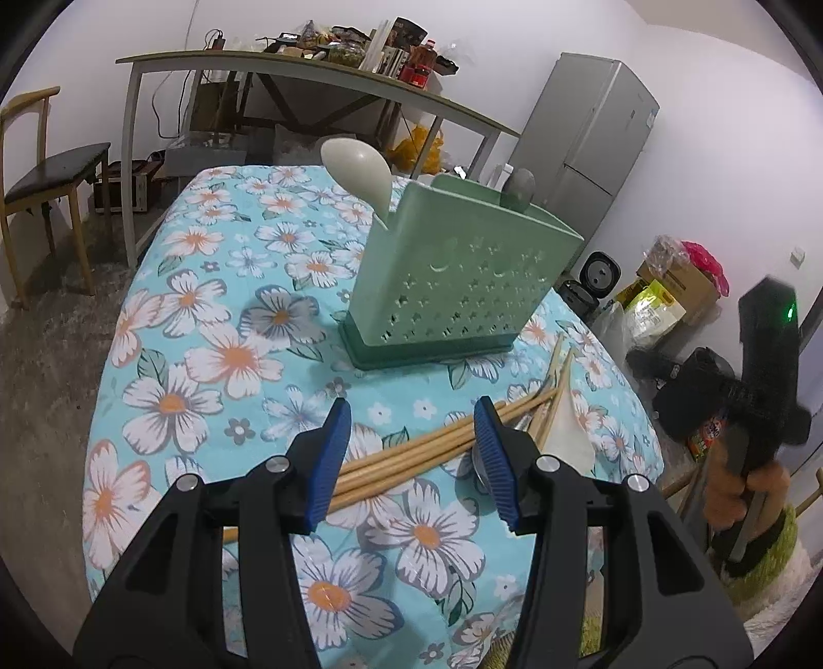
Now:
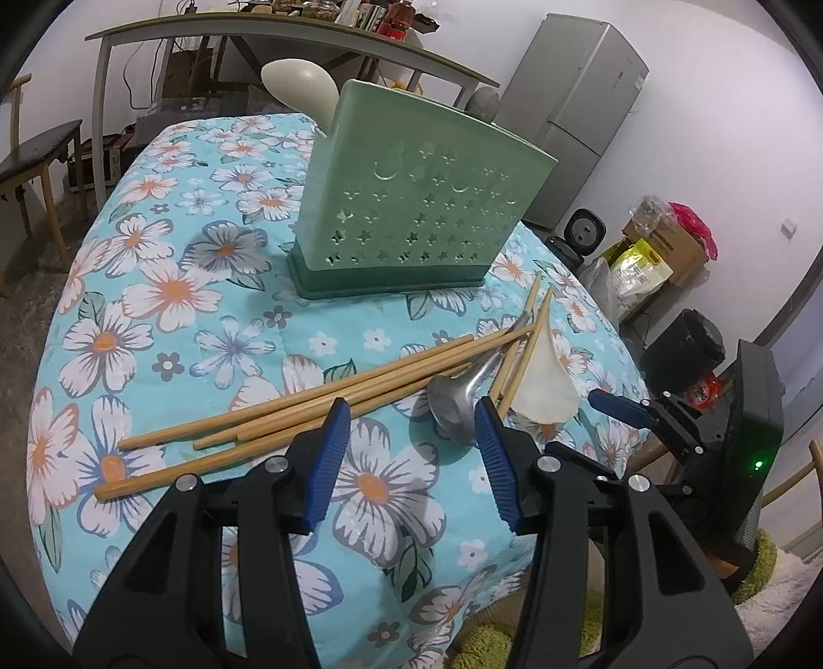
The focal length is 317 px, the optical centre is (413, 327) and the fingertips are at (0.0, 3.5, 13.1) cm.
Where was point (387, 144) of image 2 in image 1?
[443, 241]
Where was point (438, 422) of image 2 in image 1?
[479, 479]
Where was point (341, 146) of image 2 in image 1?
[405, 245]
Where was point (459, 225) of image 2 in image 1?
[495, 303]
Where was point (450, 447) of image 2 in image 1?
[488, 500]
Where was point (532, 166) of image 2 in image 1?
[561, 247]
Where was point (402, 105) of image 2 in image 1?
[457, 207]
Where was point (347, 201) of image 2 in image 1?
[405, 290]
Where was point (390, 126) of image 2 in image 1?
[446, 226]
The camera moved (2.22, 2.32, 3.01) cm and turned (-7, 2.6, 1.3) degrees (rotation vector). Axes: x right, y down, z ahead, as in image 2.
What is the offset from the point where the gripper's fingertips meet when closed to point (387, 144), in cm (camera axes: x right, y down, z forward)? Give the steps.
In image 1: (443, 241)
Lens distortion: too large to triangulate
Depth ≈ 14.9 cm
Right of the camera ≈ -1.4 cm
Down from the camera ≈ -9.8 cm
From the fingertips = (right, down, depth) − fingertips = (-1.4, -9.8, 14.9) − (0.0, 3.5, 13.1) = (-1.4, -13.3, 1.8) cm
Between the fingers? no
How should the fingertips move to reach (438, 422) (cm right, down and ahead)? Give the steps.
In image 1: (479, 479)
Lens distortion: too large to triangulate
Depth ≈ 14.9 cm
Right of the camera = (x − centre x) × depth ÷ focal length = (438 − 413) × 14.9 ÷ 317 = 1.2 cm
Down from the camera = (y − centre y) × depth ÷ focal length = (422 − 327) × 14.9 ÷ 317 = 4.5 cm
From the fingertips = (right, down, depth) − fingertips = (1.2, 4.5, 14.9) − (0.0, 3.5, 13.1) = (1.2, 1.0, 1.8) cm
Between the fingers? maybe
